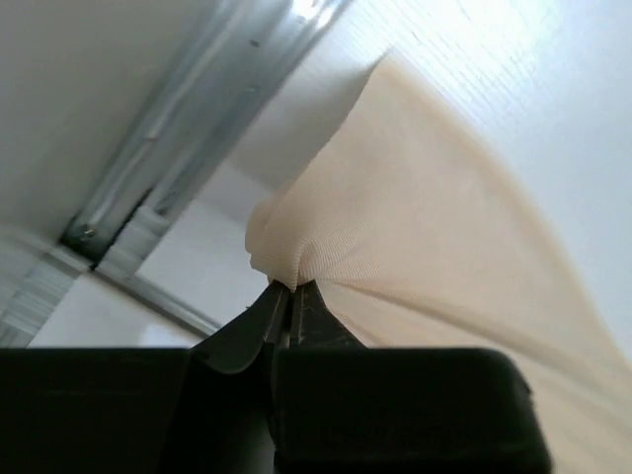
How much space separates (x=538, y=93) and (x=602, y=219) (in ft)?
0.386

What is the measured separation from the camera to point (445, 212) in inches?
11.00

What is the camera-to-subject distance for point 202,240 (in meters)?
0.304

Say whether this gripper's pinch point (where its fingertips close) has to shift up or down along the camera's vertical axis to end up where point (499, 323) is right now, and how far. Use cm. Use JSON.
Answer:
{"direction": "down", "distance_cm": 5.2}

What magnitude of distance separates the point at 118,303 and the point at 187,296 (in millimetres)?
59

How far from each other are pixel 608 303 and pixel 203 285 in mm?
348

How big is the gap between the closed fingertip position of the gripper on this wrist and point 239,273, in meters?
0.178

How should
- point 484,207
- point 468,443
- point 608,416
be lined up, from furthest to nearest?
point 608,416 → point 484,207 → point 468,443

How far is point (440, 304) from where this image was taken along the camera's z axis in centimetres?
30.4

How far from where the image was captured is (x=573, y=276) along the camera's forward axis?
1.038 ft

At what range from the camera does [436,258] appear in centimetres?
29.1

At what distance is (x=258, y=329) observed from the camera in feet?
0.300

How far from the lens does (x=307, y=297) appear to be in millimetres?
116

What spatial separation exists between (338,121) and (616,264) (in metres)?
0.255

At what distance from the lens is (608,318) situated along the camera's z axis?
1.114 ft

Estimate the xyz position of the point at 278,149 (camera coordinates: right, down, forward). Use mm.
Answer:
(-20, -62, 265)

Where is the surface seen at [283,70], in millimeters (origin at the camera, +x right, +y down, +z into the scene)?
(-16, -108, 246)

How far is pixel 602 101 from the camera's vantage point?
0.803ft

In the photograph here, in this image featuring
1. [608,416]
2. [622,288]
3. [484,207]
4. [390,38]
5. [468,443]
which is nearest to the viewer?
[468,443]

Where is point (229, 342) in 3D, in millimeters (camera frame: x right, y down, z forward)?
(-17, 22, 83)

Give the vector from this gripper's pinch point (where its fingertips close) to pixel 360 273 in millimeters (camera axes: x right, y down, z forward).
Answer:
(43, 6, 130)

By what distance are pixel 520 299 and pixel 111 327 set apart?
35.4 cm

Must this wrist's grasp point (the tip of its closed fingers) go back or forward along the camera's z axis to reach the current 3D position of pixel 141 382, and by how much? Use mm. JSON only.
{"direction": "back", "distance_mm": 117}

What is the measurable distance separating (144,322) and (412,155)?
0.265 metres

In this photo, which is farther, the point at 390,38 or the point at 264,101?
the point at 264,101

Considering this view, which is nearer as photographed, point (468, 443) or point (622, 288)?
point (468, 443)
